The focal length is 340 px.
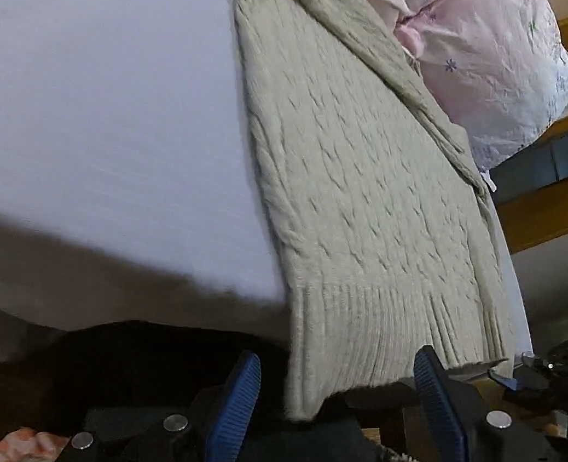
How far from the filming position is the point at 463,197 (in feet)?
1.308

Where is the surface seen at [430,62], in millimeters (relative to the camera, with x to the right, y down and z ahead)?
(221, -281, 465)

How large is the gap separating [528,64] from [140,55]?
24.38 inches

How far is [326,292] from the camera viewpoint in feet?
0.431

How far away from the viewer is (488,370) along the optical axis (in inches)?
10.95

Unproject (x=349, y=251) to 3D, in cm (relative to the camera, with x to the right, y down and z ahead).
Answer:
(3.0, 0.9, 15.5)

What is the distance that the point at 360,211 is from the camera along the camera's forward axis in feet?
0.582

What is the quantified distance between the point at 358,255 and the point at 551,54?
0.633m

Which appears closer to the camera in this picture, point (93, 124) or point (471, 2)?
point (93, 124)

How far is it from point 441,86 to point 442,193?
29.3 cm

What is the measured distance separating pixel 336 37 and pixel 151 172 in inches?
10.01

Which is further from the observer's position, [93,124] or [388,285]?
[388,285]

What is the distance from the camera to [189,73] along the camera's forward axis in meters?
0.129

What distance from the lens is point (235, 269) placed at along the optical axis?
10.8cm

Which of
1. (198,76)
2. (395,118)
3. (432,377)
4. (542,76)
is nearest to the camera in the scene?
(432,377)

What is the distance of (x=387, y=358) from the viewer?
150 mm

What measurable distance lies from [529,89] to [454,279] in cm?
48.3

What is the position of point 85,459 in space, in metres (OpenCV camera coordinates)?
(-0.050, 0.050, 0.056)

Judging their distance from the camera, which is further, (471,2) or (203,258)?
(471,2)

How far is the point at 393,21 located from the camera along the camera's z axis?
40.5 cm

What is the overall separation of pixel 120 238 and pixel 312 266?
0.241 feet

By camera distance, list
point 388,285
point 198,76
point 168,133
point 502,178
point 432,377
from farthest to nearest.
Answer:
point 502,178 > point 388,285 > point 198,76 > point 168,133 > point 432,377

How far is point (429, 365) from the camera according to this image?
92 mm
